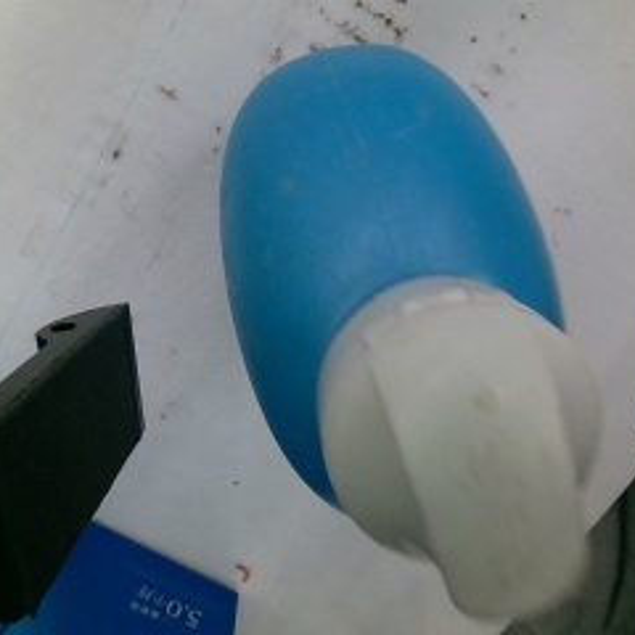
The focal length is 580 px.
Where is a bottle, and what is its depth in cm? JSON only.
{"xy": [422, 371], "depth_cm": 6.0}
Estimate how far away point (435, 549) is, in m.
0.059
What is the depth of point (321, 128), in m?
0.083
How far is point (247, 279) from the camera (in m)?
0.085
